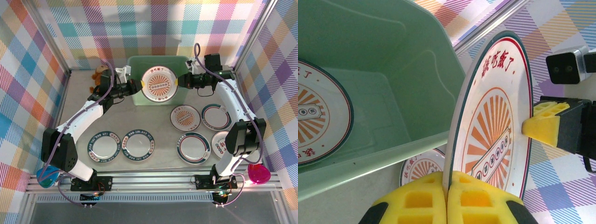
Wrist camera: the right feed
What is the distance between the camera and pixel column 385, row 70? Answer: 451 millimetres
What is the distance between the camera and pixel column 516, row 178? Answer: 199 millimetres
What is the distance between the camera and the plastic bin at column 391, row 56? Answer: 416 millimetres
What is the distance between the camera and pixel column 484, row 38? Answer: 742 millimetres
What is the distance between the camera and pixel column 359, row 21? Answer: 299 millimetres
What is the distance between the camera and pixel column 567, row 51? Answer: 224 millimetres
